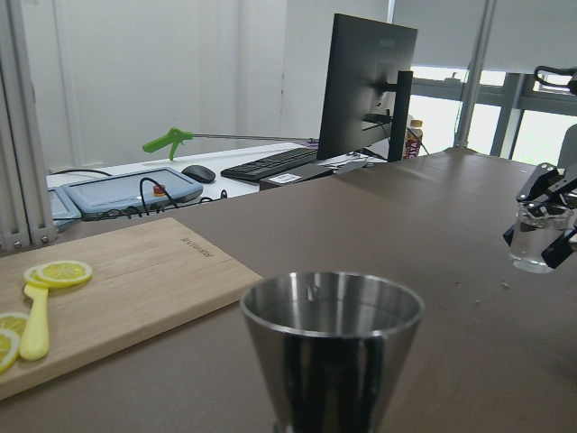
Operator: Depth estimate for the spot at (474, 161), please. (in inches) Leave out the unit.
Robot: 47.0
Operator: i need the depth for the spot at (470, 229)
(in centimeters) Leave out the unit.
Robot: 72.3
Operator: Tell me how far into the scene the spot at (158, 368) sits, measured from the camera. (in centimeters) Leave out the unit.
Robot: 38.2
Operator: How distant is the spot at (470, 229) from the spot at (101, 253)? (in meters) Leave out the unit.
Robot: 0.584
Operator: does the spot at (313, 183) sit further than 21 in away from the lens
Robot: Yep.
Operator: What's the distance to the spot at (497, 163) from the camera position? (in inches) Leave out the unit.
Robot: 46.6
